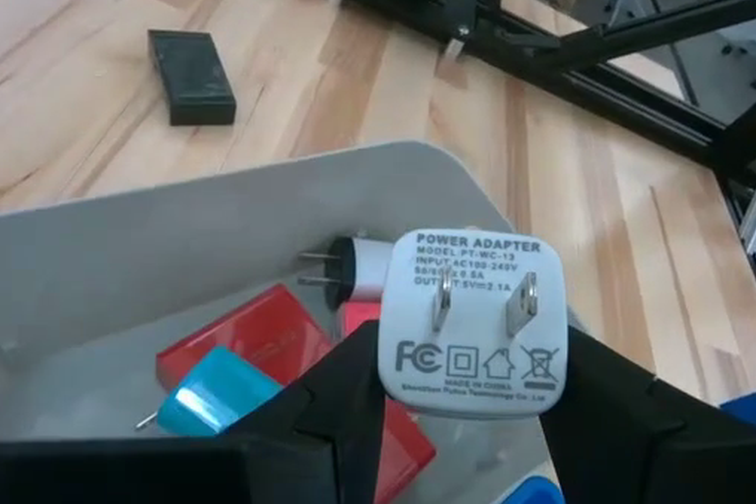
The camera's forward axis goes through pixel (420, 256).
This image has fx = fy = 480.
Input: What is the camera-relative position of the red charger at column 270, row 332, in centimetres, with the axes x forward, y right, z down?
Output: 18.9, -5.9, 3.0
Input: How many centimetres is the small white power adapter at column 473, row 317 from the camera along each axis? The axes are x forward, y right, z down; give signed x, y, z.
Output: 8.4, 0.9, 1.1
